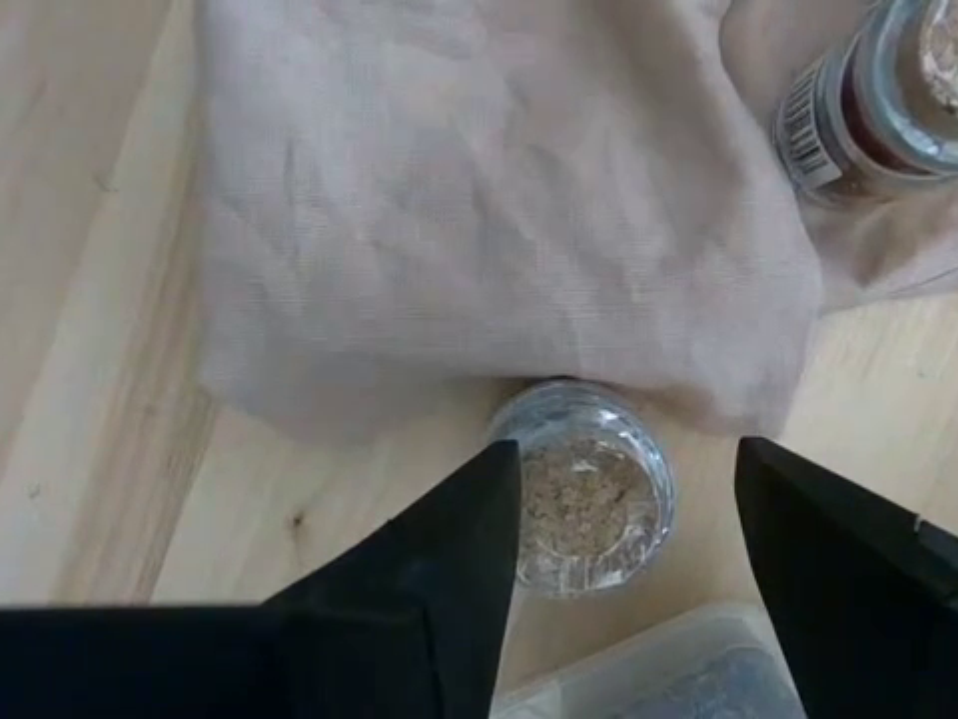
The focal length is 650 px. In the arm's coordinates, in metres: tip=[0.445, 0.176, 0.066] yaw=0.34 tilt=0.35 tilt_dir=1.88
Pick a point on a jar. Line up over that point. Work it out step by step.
Jar: pixel (933, 96)
Spot straight below the gripper: (623, 460)
Offset right in the image ~ 0.055 m
Offset up in the image ~ 0.065 m
Image right, in the arm's axes = (cos(yaw), sin(yaw)) = (cos(0.34), sin(0.34)) = (0.943, 0.333)
Image up, in the arm's axes = (-sin(yaw), cos(yaw)) = (-0.333, 0.943)
Move = offset right * image right + offset up * image up = 0.055 * (0.943, 0.333) + 0.065 * (-0.333, 0.943) = (0.030, 0.080) m
Target = tip + move = (0.445, 0.176) + (0.030, 0.080) = (0.475, 0.256) m
Distance to move = sqrt(0.030**2 + 0.080**2) = 0.085 m
Lined up before moving (within 0.02 m)? 0.085 >= 0.02, so no
